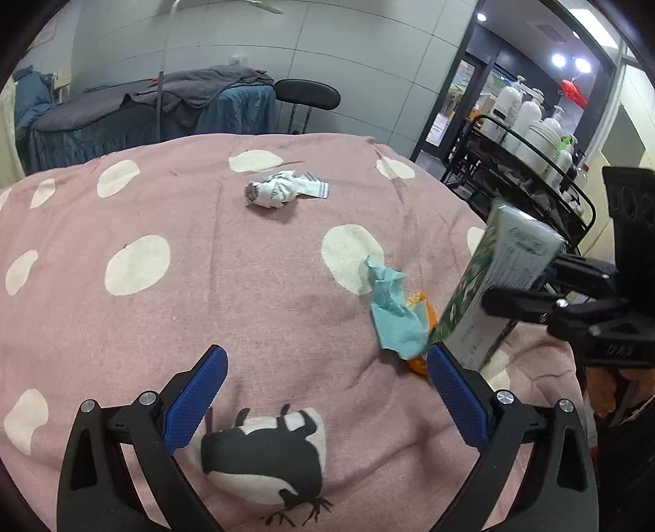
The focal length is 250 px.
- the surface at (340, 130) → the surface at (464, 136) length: 28.7 in
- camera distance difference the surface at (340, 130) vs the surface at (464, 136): 21.7 in
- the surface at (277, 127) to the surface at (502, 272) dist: 50.5 in
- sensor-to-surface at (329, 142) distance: 13.7 in
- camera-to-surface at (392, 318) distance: 8.2 in
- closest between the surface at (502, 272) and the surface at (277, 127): the surface at (502, 272)
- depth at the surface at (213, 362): 3.8 in
